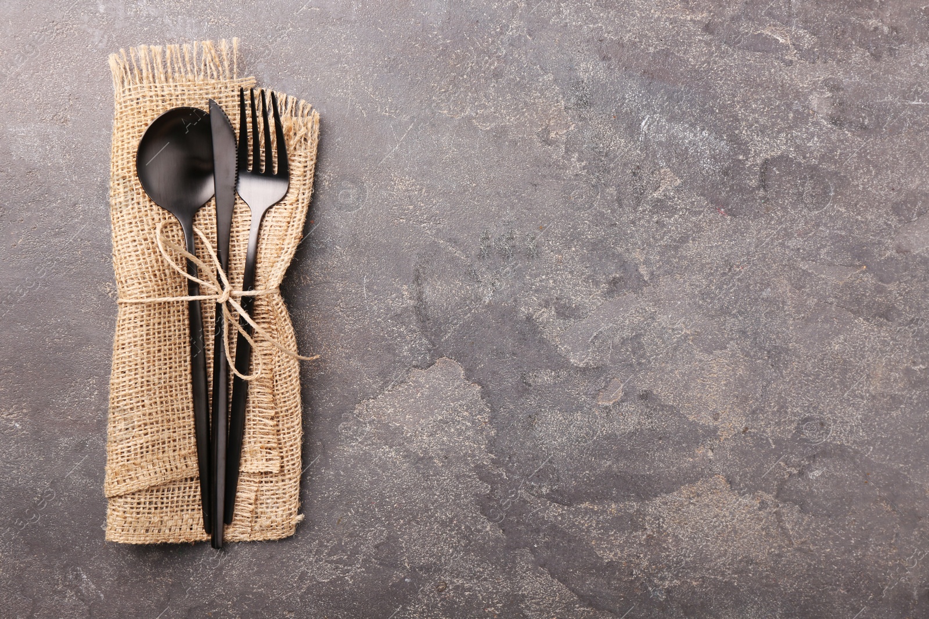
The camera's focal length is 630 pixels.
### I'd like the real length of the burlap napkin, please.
245 millimeters.

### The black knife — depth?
312 millimeters.

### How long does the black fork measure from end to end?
228 millimeters.

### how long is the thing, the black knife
219 millimeters.

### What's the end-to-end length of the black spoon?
208 millimeters.

